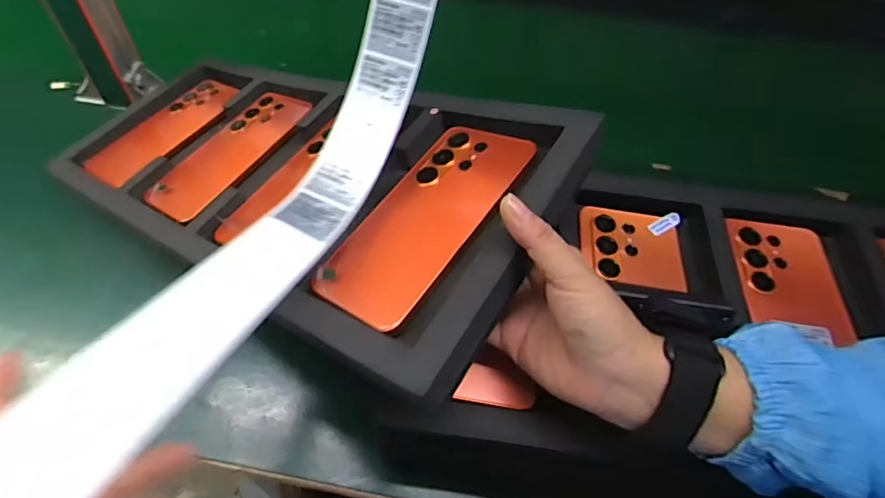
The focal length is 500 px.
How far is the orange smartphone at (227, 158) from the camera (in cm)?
47.9
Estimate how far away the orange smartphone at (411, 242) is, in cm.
33.4
